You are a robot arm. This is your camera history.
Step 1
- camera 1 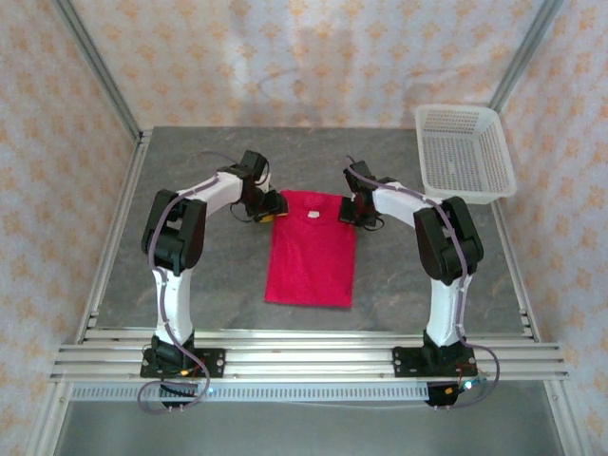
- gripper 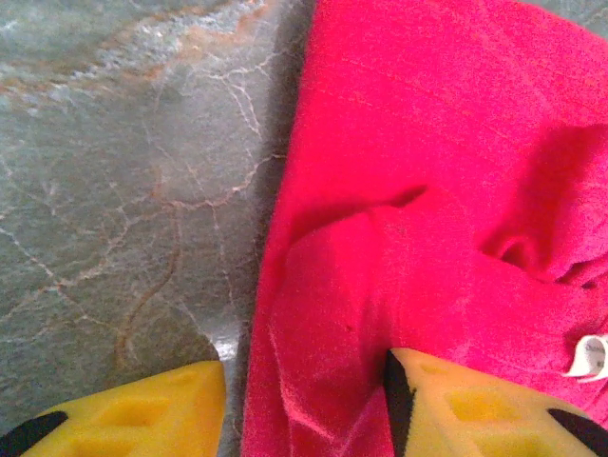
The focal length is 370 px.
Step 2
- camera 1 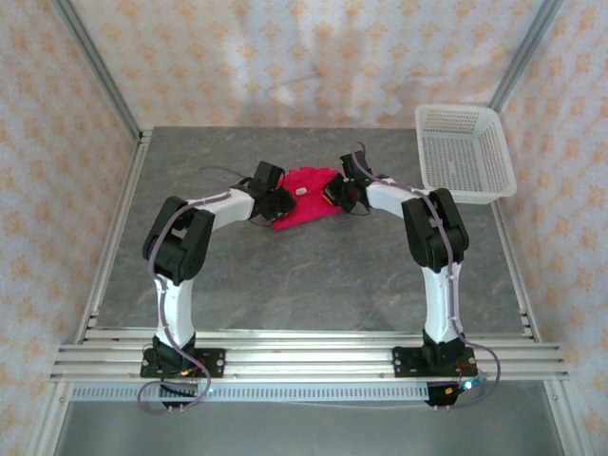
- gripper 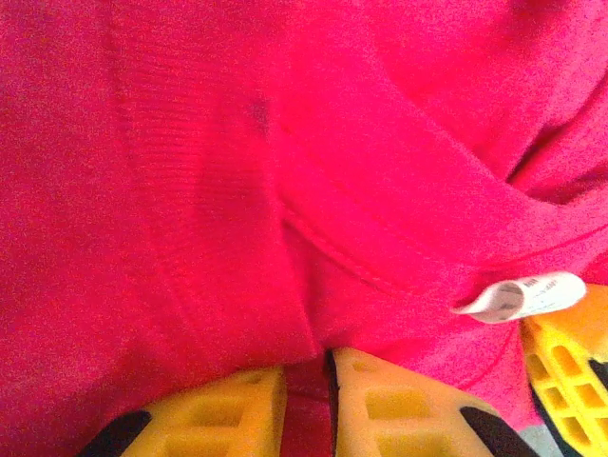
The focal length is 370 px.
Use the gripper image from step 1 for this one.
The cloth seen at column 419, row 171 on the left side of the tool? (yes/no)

no

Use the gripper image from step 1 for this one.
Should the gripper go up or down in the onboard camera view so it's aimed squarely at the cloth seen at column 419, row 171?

up

